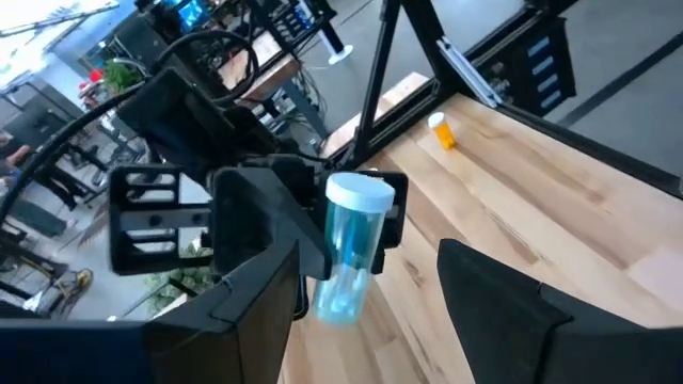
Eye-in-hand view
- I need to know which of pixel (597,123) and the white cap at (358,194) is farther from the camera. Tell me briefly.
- Pixel (597,123).
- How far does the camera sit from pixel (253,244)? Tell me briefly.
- Somewhere near 18 cm.
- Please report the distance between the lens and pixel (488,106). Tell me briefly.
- Somewhere near 58 cm.
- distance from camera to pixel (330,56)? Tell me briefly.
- 344 cm or so.
